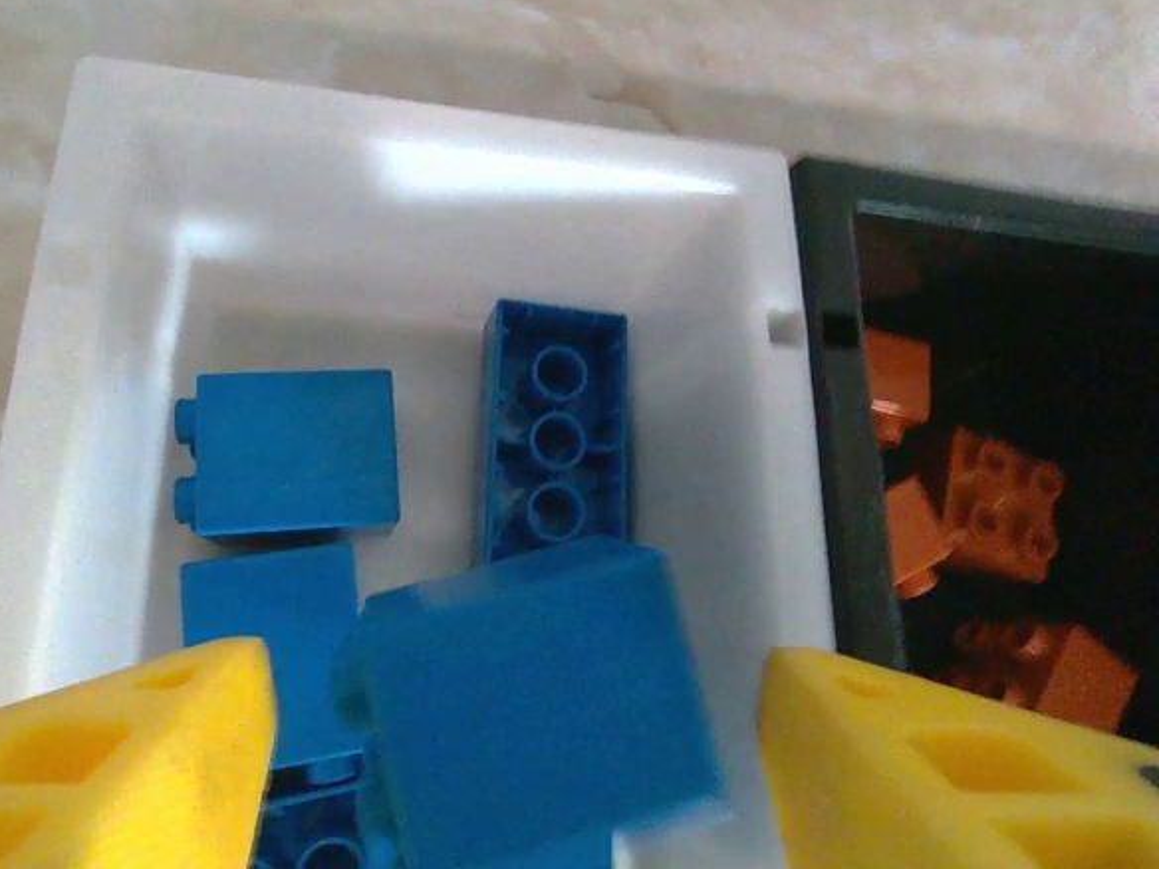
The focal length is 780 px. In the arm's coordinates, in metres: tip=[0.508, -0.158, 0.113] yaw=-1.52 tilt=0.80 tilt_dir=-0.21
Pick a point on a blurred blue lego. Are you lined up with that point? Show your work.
Blurred blue lego: at (534, 691)
Going straight down, the gripper lands at: (517, 684)
Gap right in the picture ≈ -0.005 m (measured in the arm's xy plane; from this camera angle, the point appears right of the landing spot)
Gap up in the picture ≈ 0.000 m
Picture right, in the arm's axes = (cos(yaw), sin(yaw)) = (cos(-1.52), sin(-1.52)) = (0.051, -0.999)
Picture up, in the arm's axes = (-sin(yaw), cos(yaw)) = (0.999, 0.051)
Move = gap right · picture right + gap up · picture up = -0.005 · (0.051, -0.999) + 0.000 · (0.999, 0.051) = (0.000, 0.005) m
Goal = tip + move = (0.508, -0.158) + (0.000, 0.005) = (0.508, -0.153) m
Length of the move = √(0.000² + 0.005²) = 0.005 m
Lined up (within 0.02 m)? 0.005 < 0.02, so yes
